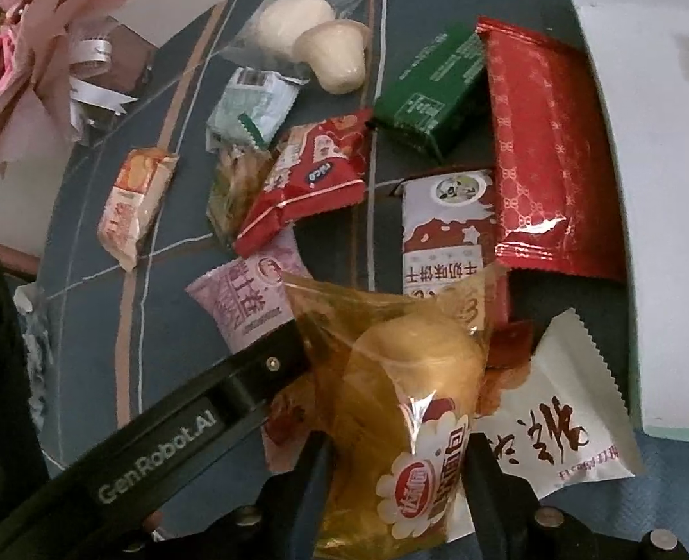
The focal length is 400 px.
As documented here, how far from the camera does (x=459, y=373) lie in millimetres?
95

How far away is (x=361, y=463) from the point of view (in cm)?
9.6

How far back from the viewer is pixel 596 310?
124mm

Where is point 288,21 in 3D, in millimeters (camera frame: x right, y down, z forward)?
(-43, -180, 229)

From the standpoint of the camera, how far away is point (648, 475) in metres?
0.10

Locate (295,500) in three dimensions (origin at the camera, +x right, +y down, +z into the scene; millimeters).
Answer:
(-12, 48, 77)

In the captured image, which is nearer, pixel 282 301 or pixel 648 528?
pixel 648 528

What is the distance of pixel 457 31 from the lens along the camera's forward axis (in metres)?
0.16

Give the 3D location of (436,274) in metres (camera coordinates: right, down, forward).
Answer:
(0.033, -0.002, 0.138)

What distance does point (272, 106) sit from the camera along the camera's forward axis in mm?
224

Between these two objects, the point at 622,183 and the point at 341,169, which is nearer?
the point at 622,183

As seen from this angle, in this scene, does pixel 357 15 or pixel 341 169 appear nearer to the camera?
pixel 341 169

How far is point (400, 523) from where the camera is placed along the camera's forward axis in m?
0.09

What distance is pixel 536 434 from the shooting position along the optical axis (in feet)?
0.36

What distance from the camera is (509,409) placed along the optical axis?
0.378ft

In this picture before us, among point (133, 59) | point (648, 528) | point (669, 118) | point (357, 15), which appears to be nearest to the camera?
point (648, 528)

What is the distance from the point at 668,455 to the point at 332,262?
16.8 cm

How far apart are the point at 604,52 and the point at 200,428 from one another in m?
0.23

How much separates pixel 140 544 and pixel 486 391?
0.11 m

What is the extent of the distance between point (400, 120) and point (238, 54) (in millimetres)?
170

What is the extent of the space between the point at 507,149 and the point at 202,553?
0.14 metres

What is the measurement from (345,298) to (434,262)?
0.04 metres

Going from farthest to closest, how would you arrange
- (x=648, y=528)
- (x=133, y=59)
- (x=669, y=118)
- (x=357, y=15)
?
(x=133, y=59)
(x=357, y=15)
(x=669, y=118)
(x=648, y=528)
